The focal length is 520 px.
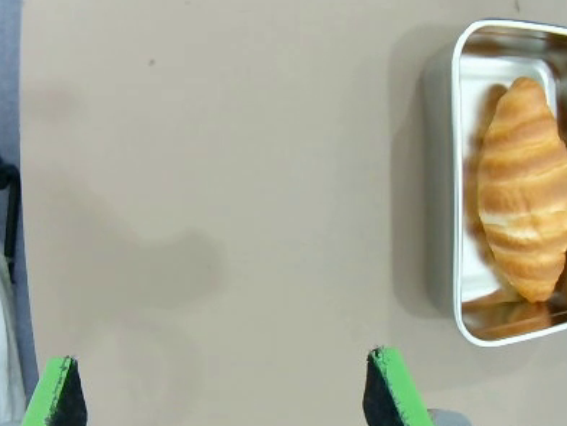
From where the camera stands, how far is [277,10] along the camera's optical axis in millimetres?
291

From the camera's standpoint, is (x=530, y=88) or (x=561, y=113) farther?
(x=561, y=113)

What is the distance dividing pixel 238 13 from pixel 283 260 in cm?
14.7

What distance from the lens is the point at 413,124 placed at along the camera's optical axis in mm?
317

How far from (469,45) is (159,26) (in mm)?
184

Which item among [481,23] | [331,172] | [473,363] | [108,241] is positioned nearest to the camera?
[481,23]

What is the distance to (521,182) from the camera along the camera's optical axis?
294mm

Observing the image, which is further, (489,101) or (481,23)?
(489,101)

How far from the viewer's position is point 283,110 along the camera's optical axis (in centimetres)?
30.0

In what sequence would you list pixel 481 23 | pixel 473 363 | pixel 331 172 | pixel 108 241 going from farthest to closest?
pixel 473 363, pixel 331 172, pixel 108 241, pixel 481 23

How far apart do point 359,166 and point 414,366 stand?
142 mm

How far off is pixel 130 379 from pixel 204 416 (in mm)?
53

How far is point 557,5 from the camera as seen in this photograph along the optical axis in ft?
1.07

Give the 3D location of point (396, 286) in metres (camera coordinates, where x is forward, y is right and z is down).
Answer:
(0.329, 0.072, 0.047)

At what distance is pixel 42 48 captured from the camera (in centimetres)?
26.7

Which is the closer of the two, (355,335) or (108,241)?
(108,241)

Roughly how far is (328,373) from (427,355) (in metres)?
0.07

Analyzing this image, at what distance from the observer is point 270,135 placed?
0.30 metres

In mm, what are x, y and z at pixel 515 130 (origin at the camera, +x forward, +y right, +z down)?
(301, 144, -51)

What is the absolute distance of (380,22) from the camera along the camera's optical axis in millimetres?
304

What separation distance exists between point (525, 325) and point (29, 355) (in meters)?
0.97

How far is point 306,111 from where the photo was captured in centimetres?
30.2

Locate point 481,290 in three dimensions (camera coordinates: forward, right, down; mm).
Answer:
(341, 136, 53)
